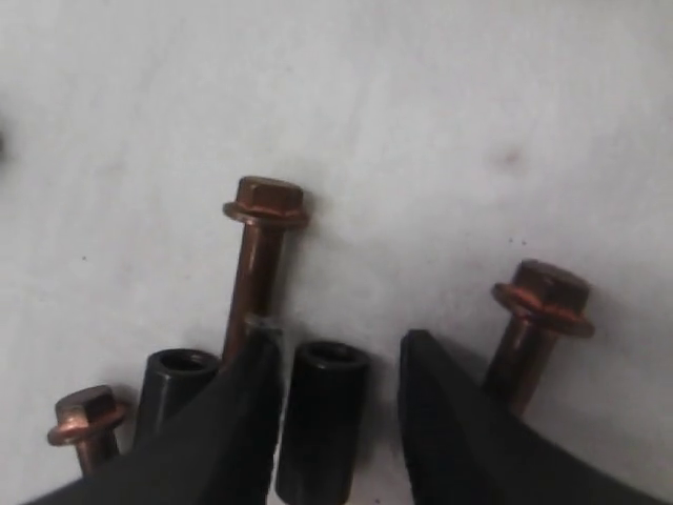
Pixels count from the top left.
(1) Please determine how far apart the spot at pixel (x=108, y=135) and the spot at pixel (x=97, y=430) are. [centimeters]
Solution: 7.8 centimeters
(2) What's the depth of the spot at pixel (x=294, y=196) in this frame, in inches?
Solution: 4.7 inches
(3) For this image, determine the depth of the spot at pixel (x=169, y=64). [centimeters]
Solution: 13.7 centimeters
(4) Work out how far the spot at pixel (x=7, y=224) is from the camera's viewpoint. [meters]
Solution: 0.153 meters
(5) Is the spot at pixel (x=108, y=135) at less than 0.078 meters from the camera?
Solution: No
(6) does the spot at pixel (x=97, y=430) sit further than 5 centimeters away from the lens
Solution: Yes
